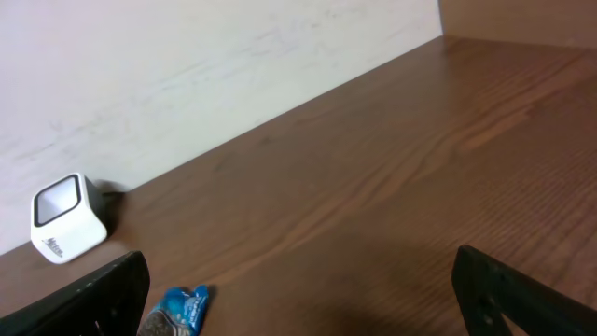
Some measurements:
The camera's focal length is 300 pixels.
Q: How far is it from the point at (212, 315) over to the point at (163, 49)? Measure in cm. Answer in a sentence.
A: The point at (212, 315) and the point at (163, 49) sit about 42.7 cm from each other.
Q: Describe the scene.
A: A brown wood-grain surface fills most of the view, with a pale wall or panel behind it. A small white box-like object sits at the left, and a blue and grey item is partly visible near the bottom edge. Two dark gripper fingers show at the lower corners.
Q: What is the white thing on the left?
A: It looks like a small white box-like container with rounded corners and a dark side.
Q: How far does the point at (201, 272) lie from the point of view of this shot? Measure in cm. Answer in a sentence.
A: In camera coordinates, the point at (201, 272) has a depth of 33.9 cm.
Q: From the point seen at (66, 219), how far is the point at (52, 54)? Measure in cm. Answer in a sentence.
A: The 3D distance between the point seen at (66, 219) and the point at (52, 54) comes to 25.5 cm.
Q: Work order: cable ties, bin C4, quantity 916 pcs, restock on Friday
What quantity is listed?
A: 916 pcs
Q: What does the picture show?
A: A gripper's view of a mostly empty brown wooden surface with a couple of small objects at the left and bottom.
